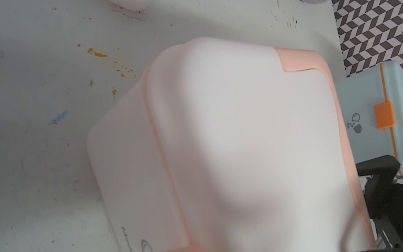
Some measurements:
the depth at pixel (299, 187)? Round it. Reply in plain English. Maybe 13 cm.
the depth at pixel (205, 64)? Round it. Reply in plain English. Maybe 11 cm.
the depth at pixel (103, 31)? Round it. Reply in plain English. Maybe 25 cm.
